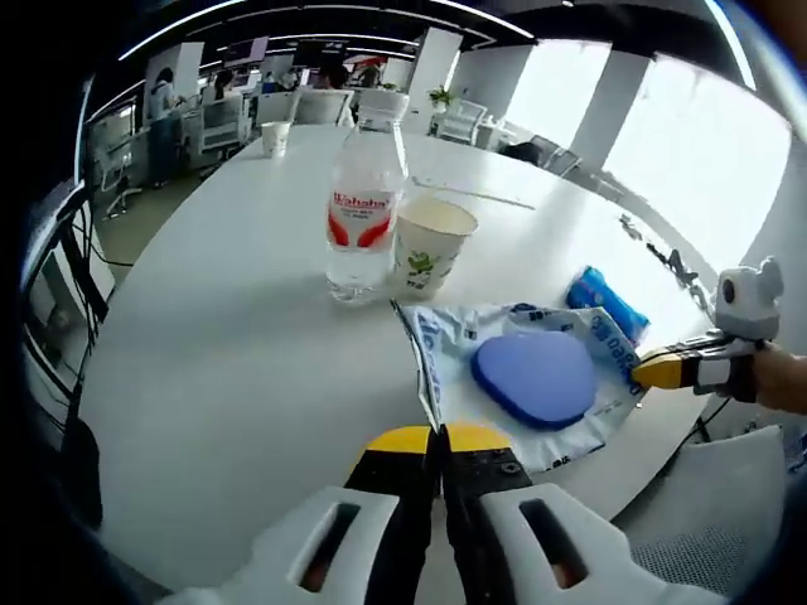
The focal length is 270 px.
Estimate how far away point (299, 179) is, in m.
0.39
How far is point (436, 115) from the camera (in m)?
2.47
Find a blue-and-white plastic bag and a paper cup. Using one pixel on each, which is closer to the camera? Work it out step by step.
Blue-and-white plastic bag: pixel (447, 334), depth ≈ 15.3 cm
Paper cup: pixel (430, 252), depth ≈ 21.4 cm
Compare the depths: 15.3 < 21.4
Closer: blue-and-white plastic bag
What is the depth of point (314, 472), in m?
0.13
